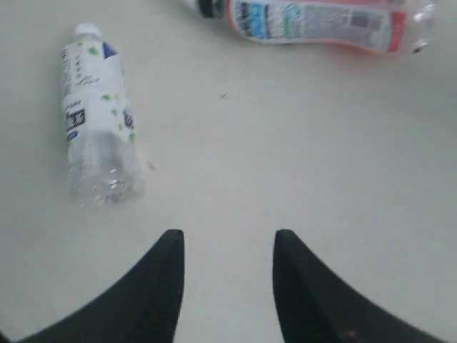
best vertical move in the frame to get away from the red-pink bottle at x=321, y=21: down
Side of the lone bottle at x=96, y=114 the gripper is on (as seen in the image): right
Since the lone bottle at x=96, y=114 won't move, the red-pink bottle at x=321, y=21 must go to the left in the image to meet it.
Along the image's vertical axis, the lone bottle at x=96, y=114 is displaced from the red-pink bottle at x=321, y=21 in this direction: down.
